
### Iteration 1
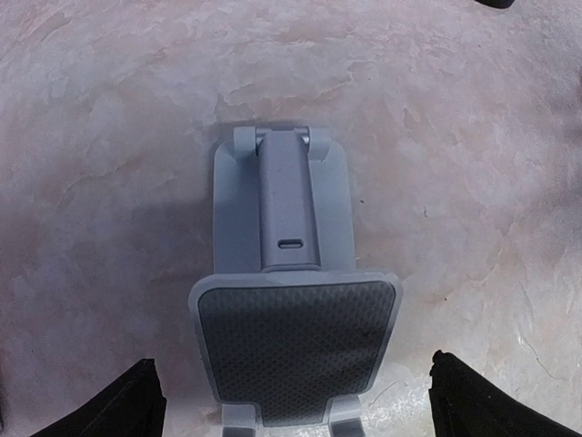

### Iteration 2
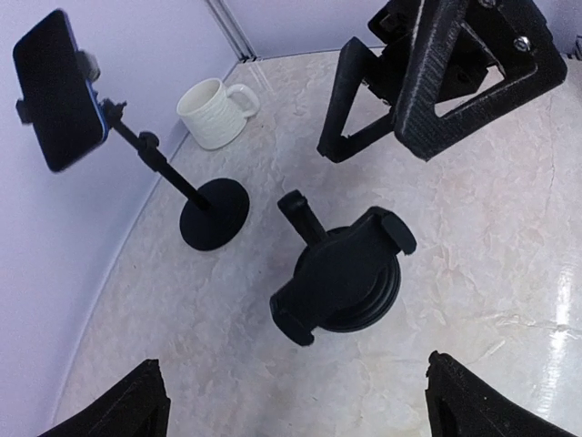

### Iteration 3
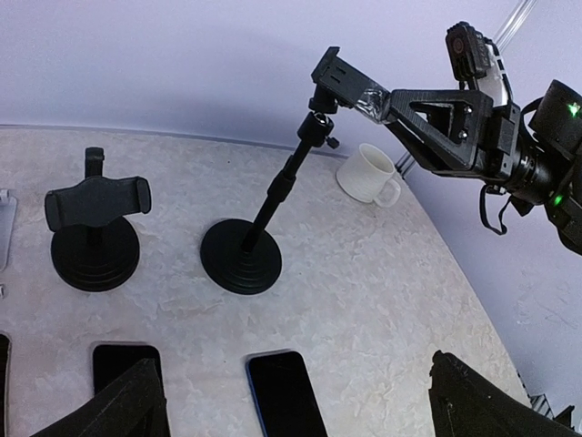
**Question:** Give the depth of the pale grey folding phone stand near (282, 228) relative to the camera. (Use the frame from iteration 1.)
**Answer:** 4.6 inches.

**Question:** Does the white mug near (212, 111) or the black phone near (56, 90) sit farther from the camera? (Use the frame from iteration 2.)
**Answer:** The white mug.

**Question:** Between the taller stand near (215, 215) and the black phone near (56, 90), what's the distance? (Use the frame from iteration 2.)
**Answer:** 10.3 inches.

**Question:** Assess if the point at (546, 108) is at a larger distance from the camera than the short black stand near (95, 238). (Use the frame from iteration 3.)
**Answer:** Nope.

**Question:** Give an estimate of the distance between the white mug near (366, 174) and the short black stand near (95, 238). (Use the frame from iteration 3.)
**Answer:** 19.0 inches.

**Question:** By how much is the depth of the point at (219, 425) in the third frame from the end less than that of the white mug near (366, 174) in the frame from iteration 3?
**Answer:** 18.8 inches.

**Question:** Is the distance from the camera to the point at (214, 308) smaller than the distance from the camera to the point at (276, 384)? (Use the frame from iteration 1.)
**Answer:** Yep.

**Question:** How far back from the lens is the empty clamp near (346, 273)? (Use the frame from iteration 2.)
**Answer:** 6.0 inches.

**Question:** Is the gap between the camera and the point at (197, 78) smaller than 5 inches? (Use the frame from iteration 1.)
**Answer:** Nope.

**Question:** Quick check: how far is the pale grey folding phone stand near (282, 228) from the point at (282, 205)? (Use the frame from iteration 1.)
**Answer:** 0.4 inches.

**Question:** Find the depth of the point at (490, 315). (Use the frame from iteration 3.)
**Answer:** 26.3 inches.

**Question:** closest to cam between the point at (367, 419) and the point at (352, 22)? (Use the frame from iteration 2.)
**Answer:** The point at (367, 419).

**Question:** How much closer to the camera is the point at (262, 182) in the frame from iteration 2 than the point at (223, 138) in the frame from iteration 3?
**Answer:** 6.7 inches.

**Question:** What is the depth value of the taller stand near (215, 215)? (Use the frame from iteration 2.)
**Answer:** 16.8 inches.

